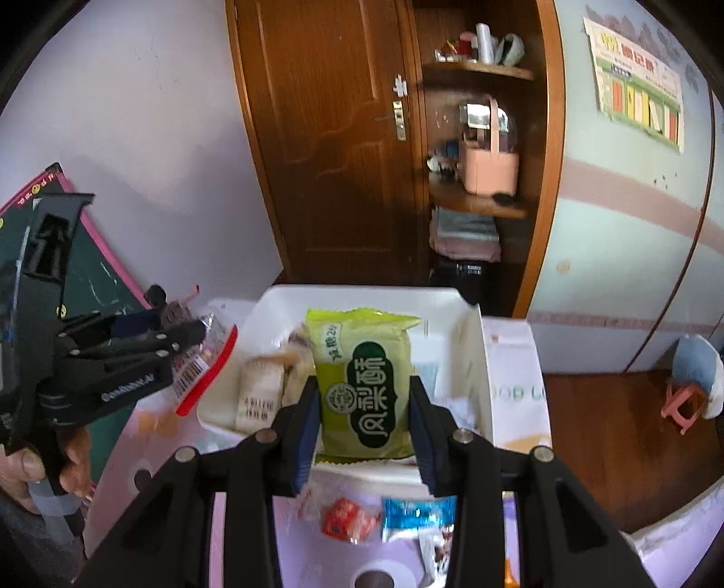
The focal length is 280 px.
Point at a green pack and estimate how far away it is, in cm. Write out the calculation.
Position in the image: (360, 348)
Edges: (318, 383), (409, 383)
Apparent size = 409 - 318 = 91 px
Real size ~ 3.6 cm
Distance = focal length * real size / apparent size = 280 * 3.6 / 91 = 11.1 cm
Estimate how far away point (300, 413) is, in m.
0.090
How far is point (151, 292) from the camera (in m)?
0.566
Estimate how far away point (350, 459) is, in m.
0.107
